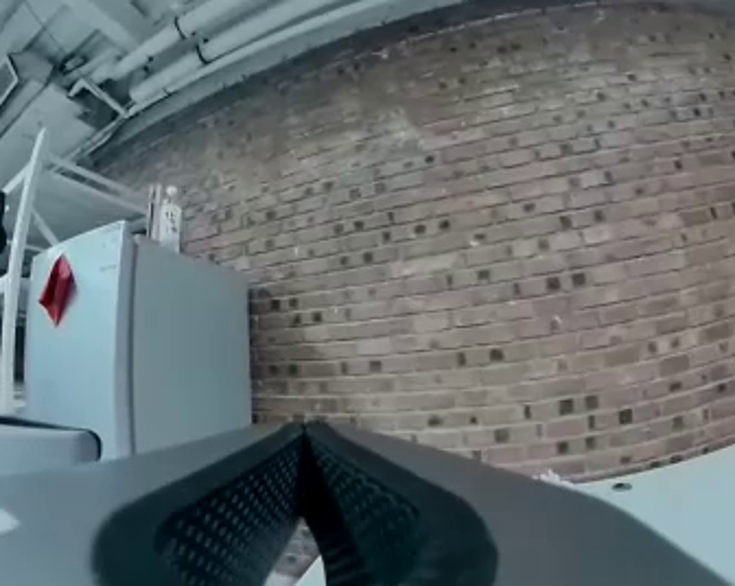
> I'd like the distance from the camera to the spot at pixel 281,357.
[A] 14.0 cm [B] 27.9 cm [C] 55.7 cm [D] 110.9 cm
[D]
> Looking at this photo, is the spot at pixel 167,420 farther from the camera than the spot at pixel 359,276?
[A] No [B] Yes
[A]
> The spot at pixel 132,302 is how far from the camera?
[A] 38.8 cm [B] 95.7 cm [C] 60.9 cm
[C]
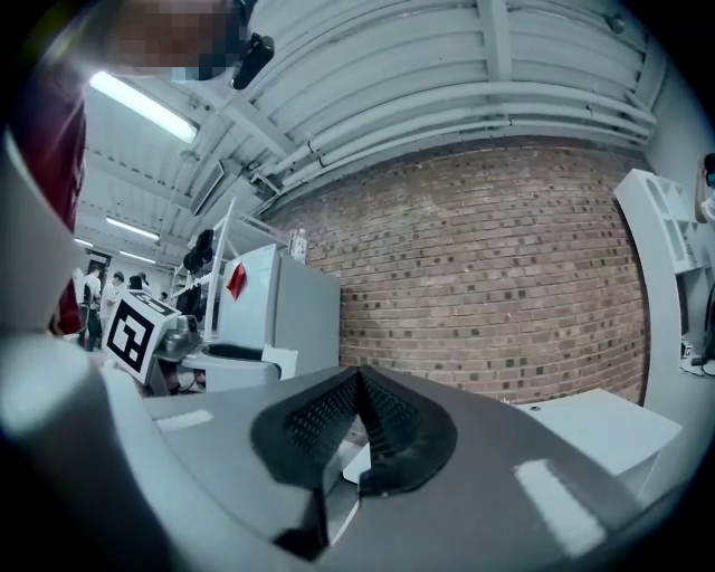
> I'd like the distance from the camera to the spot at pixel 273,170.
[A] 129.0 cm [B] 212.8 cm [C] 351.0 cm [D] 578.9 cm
[A]
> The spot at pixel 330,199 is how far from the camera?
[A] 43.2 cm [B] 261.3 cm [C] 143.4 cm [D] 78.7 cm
[C]
